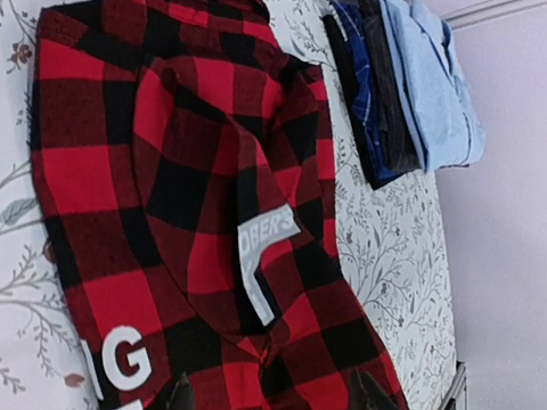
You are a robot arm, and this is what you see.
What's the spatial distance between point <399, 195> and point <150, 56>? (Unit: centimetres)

It's about 42.3 centimetres.

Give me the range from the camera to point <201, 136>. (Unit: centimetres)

I'd estimate 23.7 centimetres.

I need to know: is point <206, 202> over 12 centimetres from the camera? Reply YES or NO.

YES

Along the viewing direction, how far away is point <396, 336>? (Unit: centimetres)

I'd estimate 49.0 centimetres.

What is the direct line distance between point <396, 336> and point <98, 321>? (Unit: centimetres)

About 41.4 centimetres apart.

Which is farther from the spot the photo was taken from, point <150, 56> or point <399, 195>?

Point <399, 195>.

